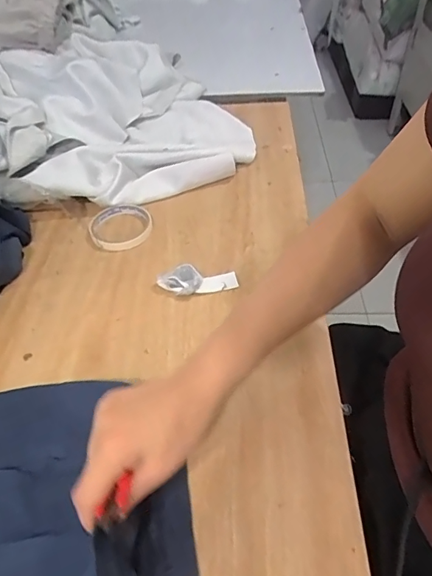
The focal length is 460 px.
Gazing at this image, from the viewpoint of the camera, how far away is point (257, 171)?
2.437 ft

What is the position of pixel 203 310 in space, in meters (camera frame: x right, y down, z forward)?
(-0.015, 0.027, 0.551)

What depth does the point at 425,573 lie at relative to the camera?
1.097 feet

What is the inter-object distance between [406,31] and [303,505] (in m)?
2.15

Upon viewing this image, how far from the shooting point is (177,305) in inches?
21.95

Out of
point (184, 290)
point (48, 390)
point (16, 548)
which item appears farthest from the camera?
point (184, 290)

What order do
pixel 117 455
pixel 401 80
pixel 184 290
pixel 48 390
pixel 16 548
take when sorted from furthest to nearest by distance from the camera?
1. pixel 401 80
2. pixel 184 290
3. pixel 48 390
4. pixel 16 548
5. pixel 117 455

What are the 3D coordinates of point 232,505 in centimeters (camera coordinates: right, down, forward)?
(1.4, 18.6, 39.4)

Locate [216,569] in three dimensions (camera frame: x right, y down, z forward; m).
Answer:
(0.001, 0.221, 0.361)

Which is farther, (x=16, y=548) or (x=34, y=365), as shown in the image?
(x=34, y=365)

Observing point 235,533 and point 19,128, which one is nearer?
point 235,533

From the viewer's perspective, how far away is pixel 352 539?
1.223 ft

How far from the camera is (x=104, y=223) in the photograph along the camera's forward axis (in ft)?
2.19

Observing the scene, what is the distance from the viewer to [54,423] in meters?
0.43

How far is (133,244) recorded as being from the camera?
63.5cm

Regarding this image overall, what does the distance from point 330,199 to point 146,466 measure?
195.8 cm

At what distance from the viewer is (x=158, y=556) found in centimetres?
35.8

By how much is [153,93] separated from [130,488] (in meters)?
0.77

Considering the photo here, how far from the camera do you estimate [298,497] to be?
0.40m

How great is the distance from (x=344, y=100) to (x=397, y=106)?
0.52m

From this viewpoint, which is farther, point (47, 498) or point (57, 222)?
point (57, 222)

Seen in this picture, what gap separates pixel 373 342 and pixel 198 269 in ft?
0.77

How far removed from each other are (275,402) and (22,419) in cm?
24.6
